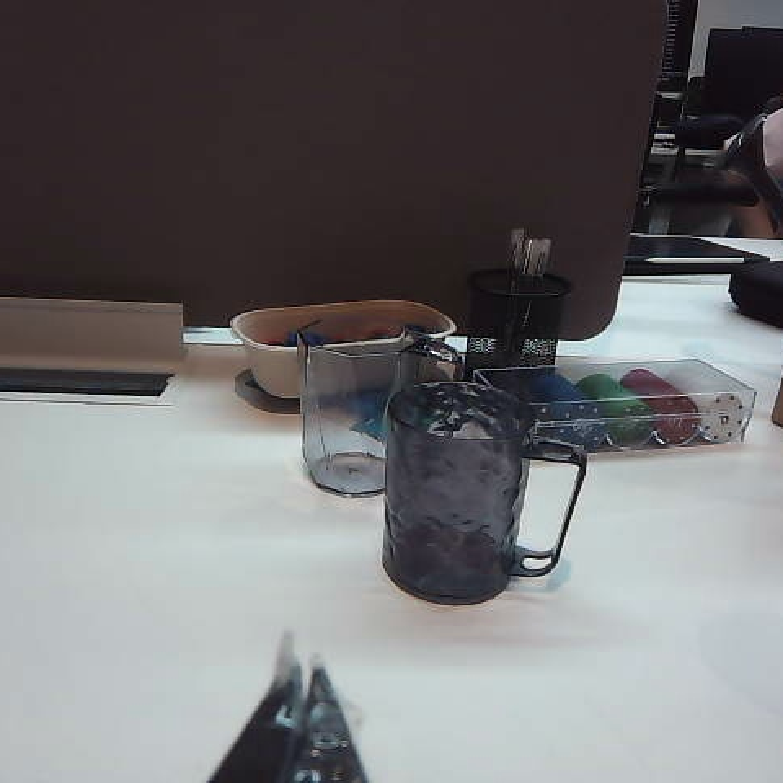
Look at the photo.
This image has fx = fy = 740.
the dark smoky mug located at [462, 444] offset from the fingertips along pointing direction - 0.228 m.
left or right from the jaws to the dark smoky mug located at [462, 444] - Right.
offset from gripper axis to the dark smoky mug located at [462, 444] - 0.048 m right, 0.127 m down.
